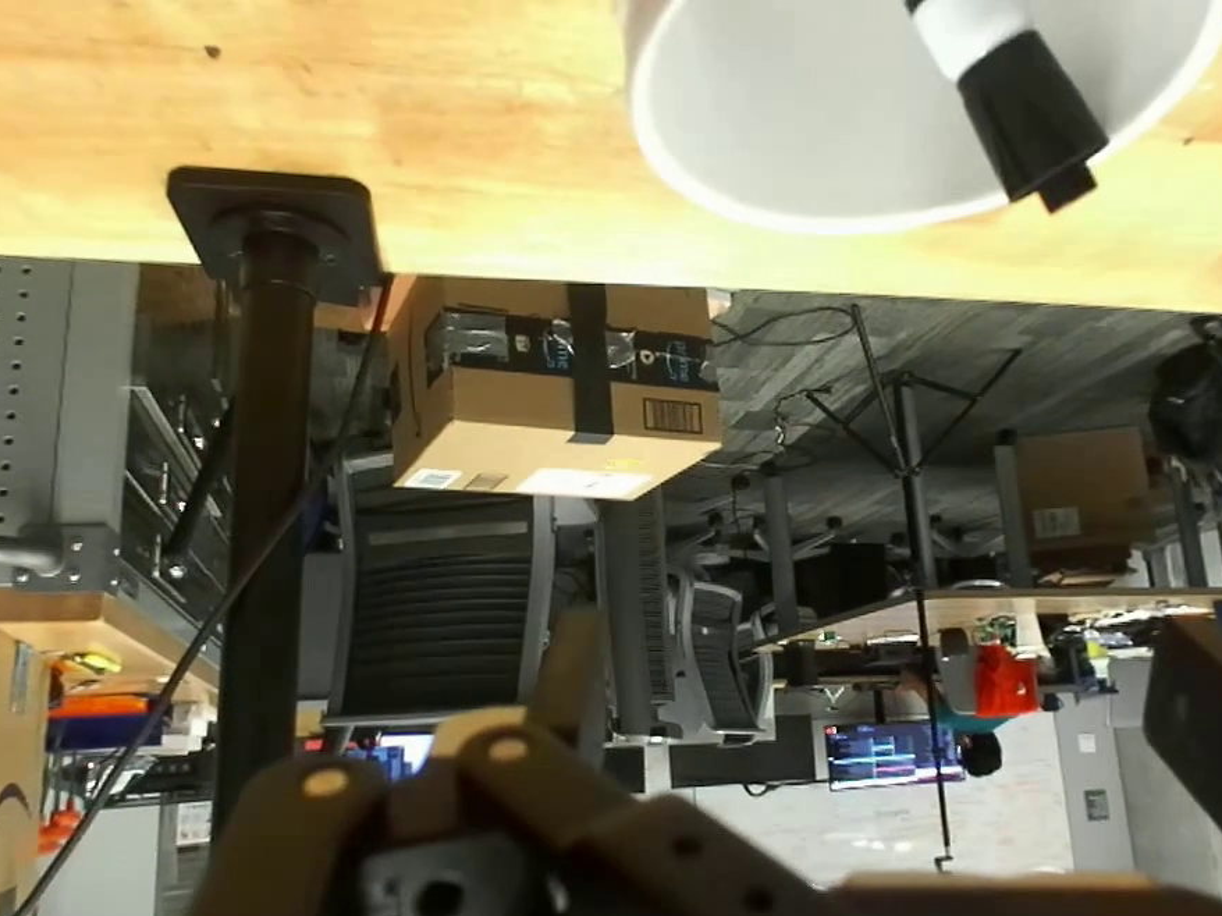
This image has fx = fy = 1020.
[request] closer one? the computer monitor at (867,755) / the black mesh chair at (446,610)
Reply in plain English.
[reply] The black mesh chair, by the look of it.
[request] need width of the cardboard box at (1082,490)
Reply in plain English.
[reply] It measures about 41.4 cm.
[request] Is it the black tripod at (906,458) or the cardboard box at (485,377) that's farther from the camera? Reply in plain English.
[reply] the black tripod
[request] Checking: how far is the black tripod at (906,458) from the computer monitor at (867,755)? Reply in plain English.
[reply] I'd say 198.3 cm.
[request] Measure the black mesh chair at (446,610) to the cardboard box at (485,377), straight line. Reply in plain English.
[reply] Straight line: 96.1 cm.
